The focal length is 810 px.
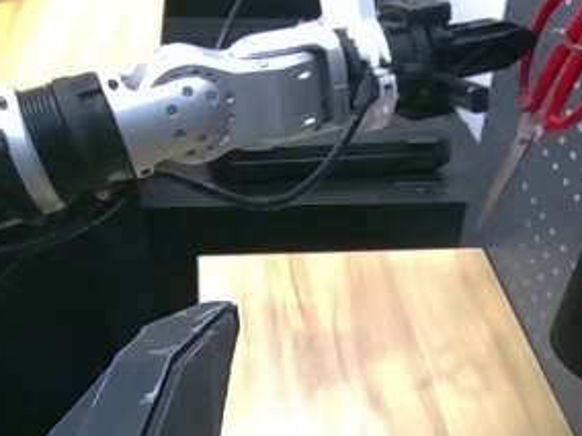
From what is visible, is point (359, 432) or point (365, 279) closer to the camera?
point (359, 432)

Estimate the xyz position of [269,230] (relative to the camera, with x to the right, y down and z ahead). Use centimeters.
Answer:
(-2.7, 1.9, 112.7)

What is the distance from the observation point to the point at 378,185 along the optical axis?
45.96 inches

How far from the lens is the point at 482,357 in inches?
27.73

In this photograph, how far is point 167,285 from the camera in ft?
3.762

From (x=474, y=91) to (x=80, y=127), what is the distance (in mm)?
225

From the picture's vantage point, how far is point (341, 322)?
0.738 metres

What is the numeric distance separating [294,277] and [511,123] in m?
0.258

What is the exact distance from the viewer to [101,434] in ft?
0.301

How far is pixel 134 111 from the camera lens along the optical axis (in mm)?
416

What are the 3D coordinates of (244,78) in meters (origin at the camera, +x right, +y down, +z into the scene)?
(-0.022, -0.070, 0.430)

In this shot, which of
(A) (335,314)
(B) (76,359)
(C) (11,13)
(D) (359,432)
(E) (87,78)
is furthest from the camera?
(B) (76,359)

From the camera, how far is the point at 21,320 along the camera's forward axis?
1.143m

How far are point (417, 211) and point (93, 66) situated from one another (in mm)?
485

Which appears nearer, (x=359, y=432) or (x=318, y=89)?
(x=318, y=89)

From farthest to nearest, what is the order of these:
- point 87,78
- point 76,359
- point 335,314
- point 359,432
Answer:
point 76,359 → point 335,314 → point 359,432 → point 87,78

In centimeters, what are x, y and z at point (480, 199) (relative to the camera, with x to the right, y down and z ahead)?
(20.4, -1.9, 86.4)

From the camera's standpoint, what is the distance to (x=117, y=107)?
1.362ft

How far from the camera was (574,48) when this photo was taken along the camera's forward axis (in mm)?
467

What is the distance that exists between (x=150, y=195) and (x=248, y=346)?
445 mm

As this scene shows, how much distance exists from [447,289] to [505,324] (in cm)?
7.1

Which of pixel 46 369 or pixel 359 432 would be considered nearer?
pixel 359 432

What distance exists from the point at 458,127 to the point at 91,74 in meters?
0.977
